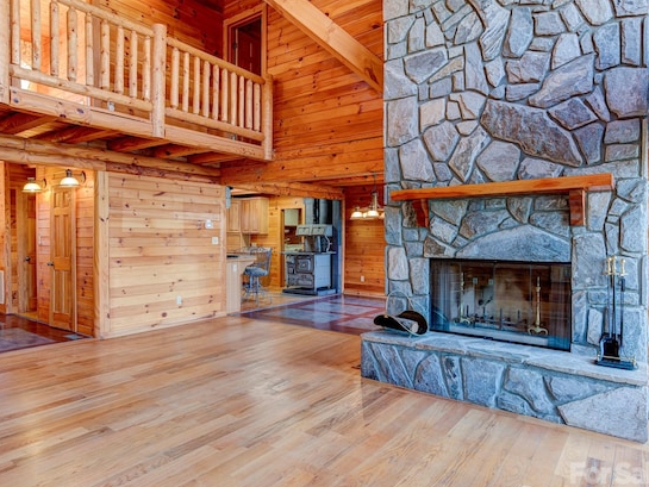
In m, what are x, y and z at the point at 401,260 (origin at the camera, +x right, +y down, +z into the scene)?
(0.70, 0.15, 3.88)

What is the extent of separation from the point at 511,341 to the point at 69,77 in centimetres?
438

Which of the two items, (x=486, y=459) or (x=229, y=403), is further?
(x=229, y=403)

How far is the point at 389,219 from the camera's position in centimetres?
394

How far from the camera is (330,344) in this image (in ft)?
16.3

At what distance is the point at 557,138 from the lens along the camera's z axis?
3.14 metres

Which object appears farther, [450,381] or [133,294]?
[133,294]

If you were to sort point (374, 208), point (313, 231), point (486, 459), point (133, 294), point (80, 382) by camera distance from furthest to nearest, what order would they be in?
point (313, 231), point (374, 208), point (133, 294), point (80, 382), point (486, 459)

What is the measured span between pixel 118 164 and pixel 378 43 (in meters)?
3.48

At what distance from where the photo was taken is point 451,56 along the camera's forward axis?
360 cm

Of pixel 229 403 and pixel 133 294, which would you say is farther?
pixel 133 294

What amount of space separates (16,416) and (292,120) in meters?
4.21

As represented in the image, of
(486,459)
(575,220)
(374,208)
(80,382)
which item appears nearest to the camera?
(486,459)

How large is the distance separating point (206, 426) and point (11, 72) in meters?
3.18

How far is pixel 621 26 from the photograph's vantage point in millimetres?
2937

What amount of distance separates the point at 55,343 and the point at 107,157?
90.6 inches

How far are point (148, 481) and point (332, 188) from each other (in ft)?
24.4

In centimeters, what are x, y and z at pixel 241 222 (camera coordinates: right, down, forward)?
(-208, -53, 1059)

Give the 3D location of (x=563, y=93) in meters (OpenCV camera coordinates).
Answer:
(1.72, -1.08, 3.13)

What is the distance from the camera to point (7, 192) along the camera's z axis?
22.8 feet

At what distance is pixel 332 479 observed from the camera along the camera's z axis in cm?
220

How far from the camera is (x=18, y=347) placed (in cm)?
475

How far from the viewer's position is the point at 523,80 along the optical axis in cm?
328
